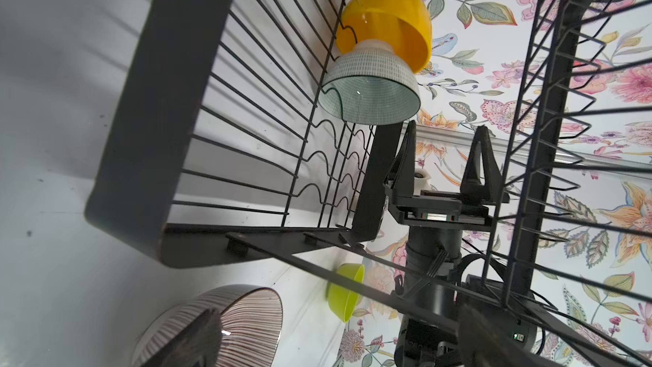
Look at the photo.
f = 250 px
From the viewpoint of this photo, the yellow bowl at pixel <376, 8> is 236 mm away.
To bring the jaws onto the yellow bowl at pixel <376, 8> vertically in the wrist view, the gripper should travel 122 mm up.
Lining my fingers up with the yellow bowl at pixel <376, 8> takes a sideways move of 39 mm to the right.
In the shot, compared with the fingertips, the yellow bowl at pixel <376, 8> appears higher.
